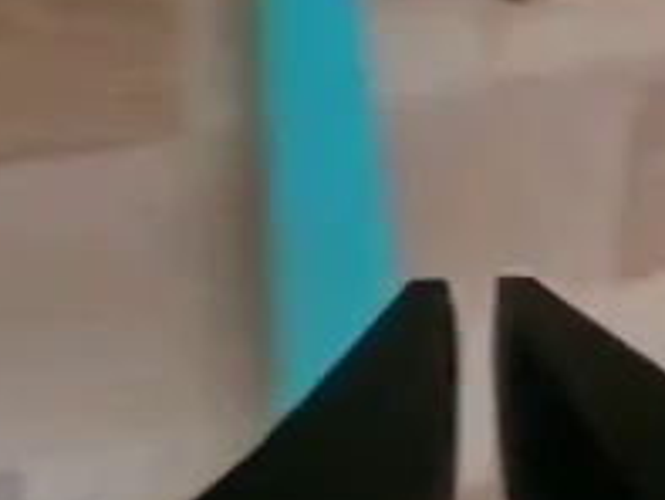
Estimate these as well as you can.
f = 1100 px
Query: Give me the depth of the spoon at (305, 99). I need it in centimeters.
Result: 14.2 centimeters, roughly.
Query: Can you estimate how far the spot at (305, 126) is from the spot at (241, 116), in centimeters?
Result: Approximately 1.0 centimeters.
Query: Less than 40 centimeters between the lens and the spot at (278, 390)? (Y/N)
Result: Y
